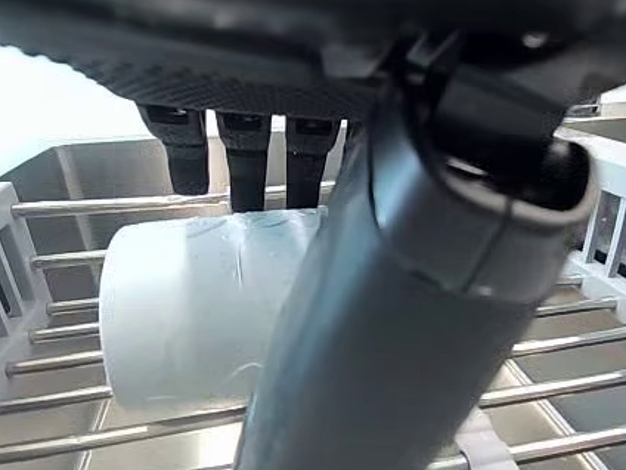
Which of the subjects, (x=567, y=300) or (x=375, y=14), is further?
(x=567, y=300)

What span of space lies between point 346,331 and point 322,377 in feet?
0.035

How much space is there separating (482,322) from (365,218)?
2.2 centimetres

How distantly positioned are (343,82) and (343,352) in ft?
0.131

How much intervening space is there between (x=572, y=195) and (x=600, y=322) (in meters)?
0.223

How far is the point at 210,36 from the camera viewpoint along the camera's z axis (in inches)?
2.14

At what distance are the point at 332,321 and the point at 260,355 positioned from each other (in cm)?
4.3

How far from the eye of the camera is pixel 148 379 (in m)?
0.110

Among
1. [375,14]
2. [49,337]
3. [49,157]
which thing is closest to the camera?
[375,14]

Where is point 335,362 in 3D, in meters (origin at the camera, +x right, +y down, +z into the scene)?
(0.003, 0.020, 0.069)

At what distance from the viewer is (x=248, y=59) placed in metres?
0.059

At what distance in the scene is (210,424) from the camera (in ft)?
0.481

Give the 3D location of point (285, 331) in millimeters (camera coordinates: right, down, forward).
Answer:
(-5, 17, 80)

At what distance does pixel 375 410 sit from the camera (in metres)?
0.069

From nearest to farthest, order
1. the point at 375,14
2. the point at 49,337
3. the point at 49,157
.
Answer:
the point at 375,14 → the point at 49,337 → the point at 49,157

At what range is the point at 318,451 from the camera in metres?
0.079

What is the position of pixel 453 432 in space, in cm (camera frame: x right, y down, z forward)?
(2.3, 3.3, 7.5)

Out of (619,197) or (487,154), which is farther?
(619,197)

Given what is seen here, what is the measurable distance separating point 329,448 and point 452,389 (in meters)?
0.025

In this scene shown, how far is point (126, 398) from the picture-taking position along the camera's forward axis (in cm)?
11.3

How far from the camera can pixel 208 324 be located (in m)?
0.108

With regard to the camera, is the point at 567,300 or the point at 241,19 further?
the point at 567,300

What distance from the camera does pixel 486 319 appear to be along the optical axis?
0.060 metres
